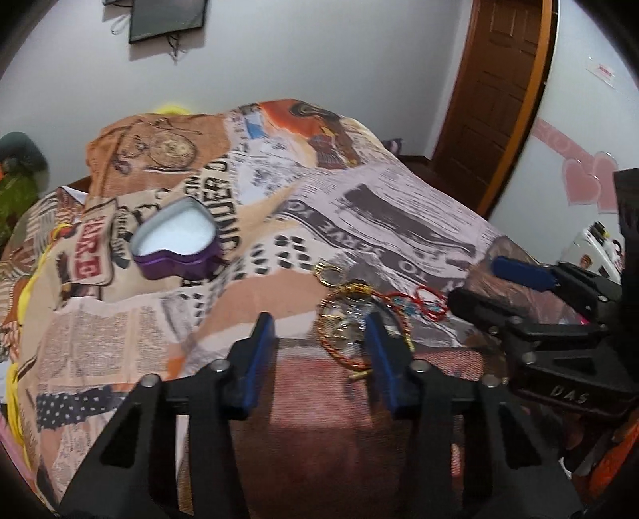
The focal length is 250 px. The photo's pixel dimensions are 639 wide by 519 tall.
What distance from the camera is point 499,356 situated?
10.9 centimetres

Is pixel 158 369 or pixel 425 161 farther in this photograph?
pixel 425 161

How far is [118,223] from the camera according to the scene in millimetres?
234

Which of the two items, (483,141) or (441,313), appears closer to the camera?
(441,313)

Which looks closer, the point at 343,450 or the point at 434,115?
the point at 343,450

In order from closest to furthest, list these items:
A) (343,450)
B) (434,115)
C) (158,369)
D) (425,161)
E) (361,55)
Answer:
(343,450) → (158,369) → (361,55) → (434,115) → (425,161)

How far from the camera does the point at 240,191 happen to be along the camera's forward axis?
31.5 centimetres

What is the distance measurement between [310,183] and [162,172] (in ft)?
1.18

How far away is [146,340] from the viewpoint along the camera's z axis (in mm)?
154

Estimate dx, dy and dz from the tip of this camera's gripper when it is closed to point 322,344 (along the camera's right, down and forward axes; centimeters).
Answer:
(0.1, 1.6, 0.5)

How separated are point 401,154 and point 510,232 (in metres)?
1.29

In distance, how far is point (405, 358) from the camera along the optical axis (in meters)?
0.08

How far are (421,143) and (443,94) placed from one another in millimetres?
532

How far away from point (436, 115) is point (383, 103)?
2.097ft

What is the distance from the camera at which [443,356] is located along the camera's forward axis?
0.390 feet

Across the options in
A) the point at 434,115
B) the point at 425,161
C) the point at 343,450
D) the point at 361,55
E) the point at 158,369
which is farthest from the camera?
the point at 425,161

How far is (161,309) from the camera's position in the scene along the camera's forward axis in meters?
0.18

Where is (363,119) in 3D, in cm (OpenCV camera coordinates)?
(31.0, -99.1, 155.1)

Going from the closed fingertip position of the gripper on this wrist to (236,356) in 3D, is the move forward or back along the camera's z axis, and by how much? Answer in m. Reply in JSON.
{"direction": "back", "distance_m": 0.045}

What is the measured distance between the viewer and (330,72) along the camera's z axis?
47.04 inches

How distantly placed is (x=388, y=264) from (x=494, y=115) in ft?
6.23

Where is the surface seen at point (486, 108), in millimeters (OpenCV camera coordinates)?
(1240, -1115, 1267)

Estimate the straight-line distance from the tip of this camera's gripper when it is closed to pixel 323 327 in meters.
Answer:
0.02

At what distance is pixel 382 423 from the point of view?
91mm

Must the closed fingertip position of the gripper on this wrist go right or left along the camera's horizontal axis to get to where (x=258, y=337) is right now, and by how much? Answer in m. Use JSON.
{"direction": "left", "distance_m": 0.026}

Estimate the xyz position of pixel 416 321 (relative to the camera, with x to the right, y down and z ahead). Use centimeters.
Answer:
(6.3, 4.3, 14.9)

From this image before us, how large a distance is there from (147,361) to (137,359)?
11 mm
